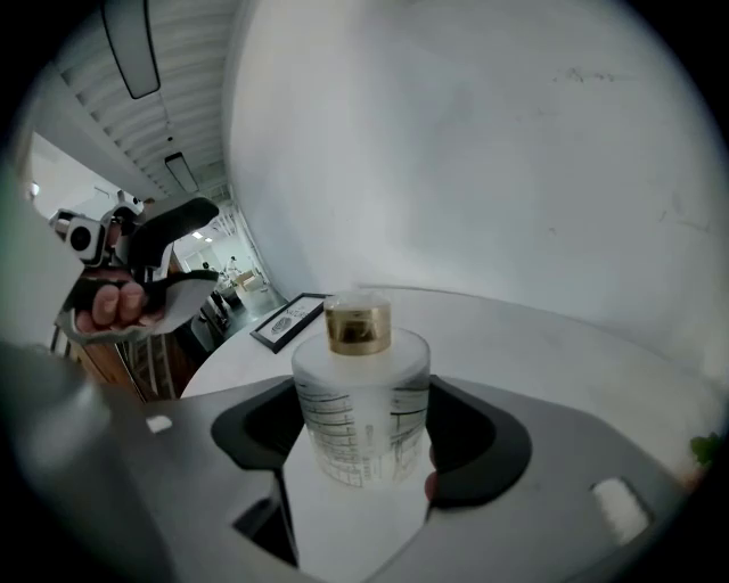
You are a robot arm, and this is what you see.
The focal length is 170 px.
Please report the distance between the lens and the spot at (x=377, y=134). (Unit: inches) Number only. 10.1
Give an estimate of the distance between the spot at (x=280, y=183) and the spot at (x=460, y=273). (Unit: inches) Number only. 32.8
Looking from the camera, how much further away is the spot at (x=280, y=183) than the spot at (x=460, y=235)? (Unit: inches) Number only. 17.0
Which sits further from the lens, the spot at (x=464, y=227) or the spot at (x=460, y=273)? spot at (x=460, y=273)
